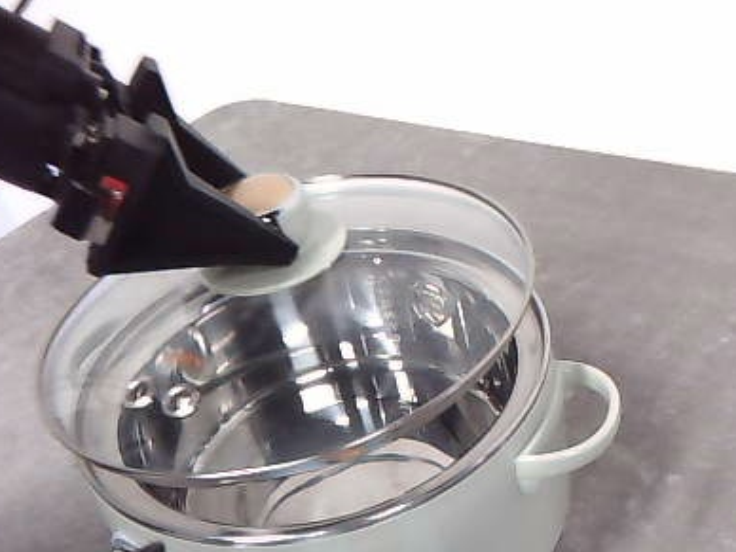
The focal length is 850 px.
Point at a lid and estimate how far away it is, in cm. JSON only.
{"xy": [175, 370], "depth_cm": 46.5}
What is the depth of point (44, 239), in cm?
81.7
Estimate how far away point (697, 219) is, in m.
0.72
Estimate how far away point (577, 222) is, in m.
0.74
